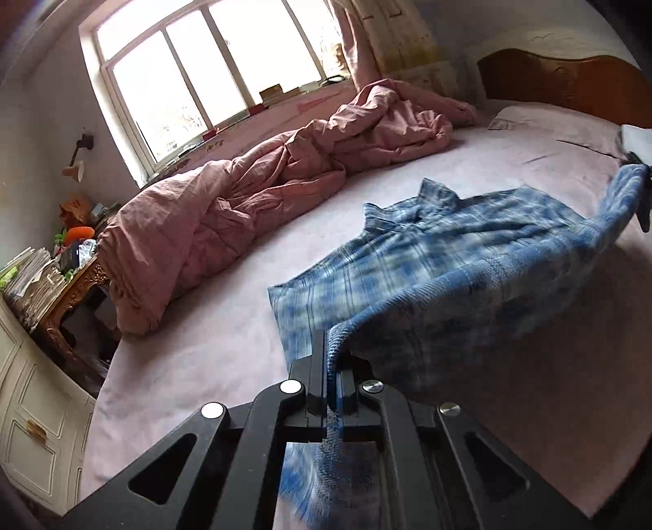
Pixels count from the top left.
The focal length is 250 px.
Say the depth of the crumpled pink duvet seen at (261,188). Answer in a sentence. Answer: The depth of the crumpled pink duvet seen at (261,188) is 26.6 in.
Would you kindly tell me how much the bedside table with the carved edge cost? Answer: I'm afraid the photo can't tell me what the table cost.
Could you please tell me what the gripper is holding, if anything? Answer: The gripper is holding part of a blue plaid garment.
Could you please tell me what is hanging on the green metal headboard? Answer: The headboard is brown and looks wooden.
